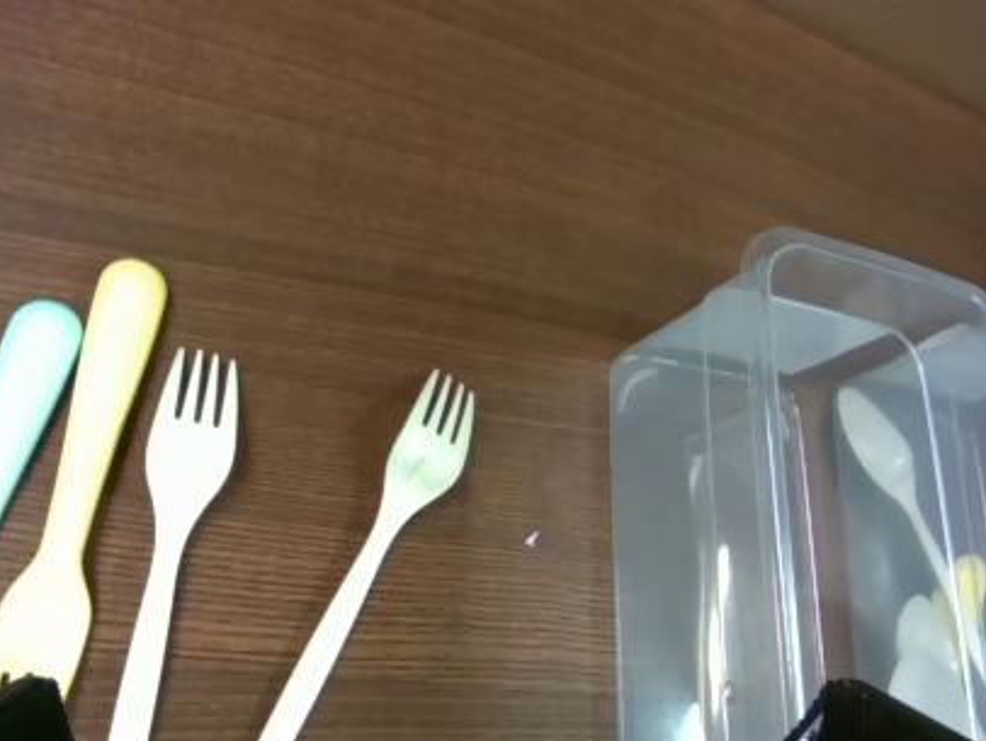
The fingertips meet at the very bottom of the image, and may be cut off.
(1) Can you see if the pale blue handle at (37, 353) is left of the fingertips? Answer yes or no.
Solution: Yes
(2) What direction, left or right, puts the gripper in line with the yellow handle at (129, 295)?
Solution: Left
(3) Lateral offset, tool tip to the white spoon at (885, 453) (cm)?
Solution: Right by 20.5 cm
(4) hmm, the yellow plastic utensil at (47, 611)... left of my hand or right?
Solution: Left
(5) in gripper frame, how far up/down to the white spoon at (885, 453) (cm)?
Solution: Down by 9.4 cm
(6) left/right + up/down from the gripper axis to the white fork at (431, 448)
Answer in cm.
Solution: Left by 0.5 cm, then down by 5.7 cm
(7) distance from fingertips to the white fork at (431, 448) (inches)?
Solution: 7.7 in
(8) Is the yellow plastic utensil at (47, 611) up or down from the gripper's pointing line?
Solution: Down
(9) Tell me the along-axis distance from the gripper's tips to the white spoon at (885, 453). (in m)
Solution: 0.255 m
